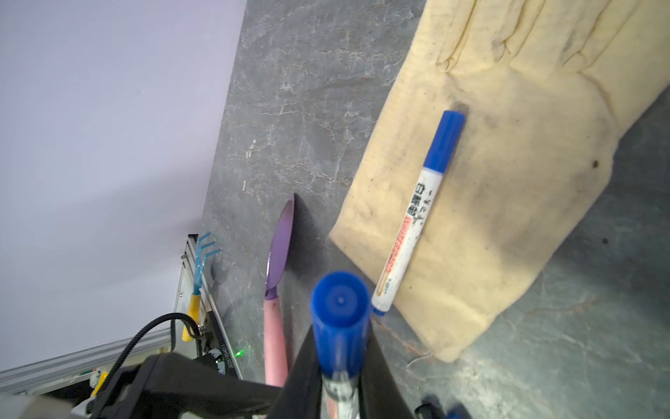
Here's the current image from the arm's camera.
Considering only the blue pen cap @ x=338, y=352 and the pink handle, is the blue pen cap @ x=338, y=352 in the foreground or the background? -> The foreground
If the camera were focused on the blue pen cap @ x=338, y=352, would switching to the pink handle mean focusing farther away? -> Yes
